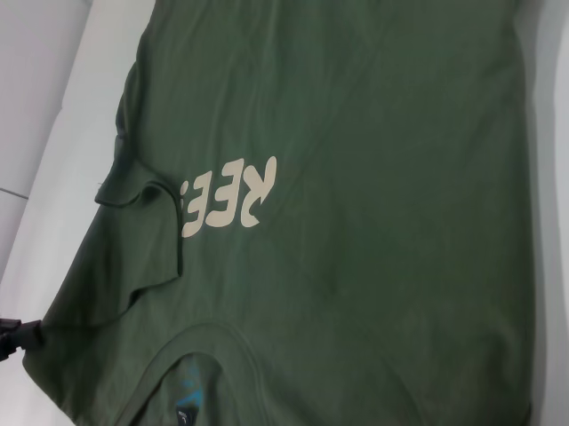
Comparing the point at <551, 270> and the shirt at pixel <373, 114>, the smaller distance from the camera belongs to the point at <551, 270>.
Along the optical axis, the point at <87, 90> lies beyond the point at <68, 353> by 0.321 meters.
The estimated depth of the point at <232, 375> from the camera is 0.327 meters.
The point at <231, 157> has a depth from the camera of 0.422 meters.
